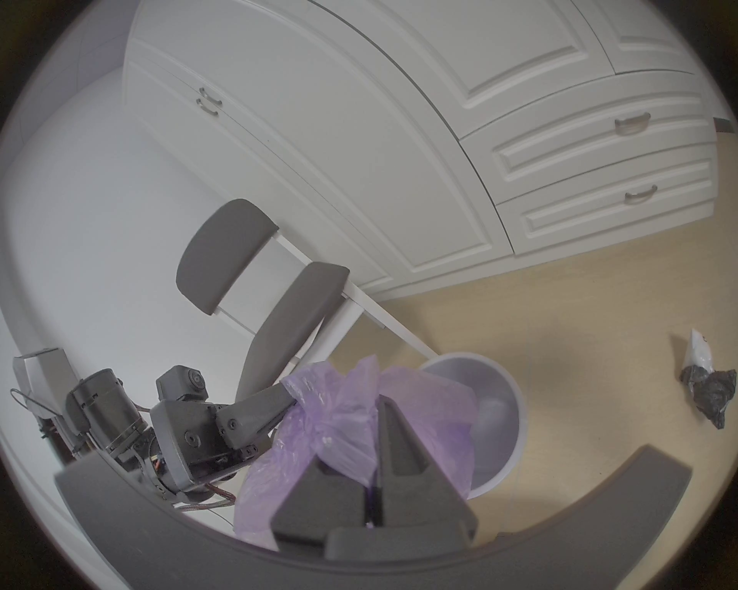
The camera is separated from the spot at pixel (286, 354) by 0.327 m.
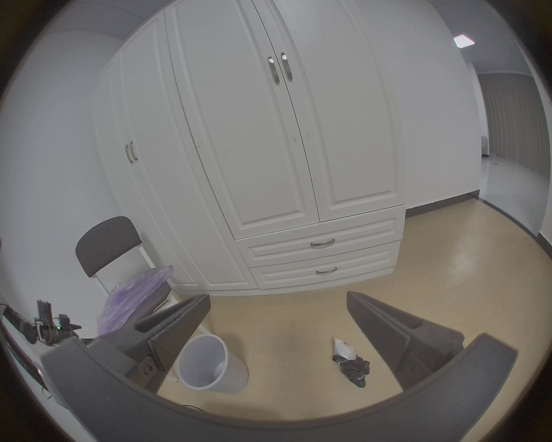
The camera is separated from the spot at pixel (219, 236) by 0.698 m.
